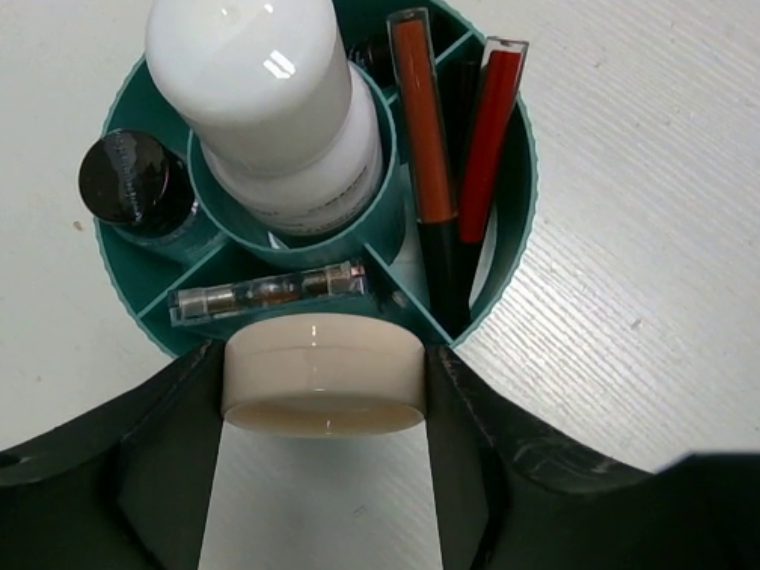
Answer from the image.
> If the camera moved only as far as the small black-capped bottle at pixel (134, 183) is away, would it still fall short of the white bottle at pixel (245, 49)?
No.
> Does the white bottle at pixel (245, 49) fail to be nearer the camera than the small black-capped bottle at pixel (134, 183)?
No.
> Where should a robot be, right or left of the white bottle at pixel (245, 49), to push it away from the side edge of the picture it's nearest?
Left.
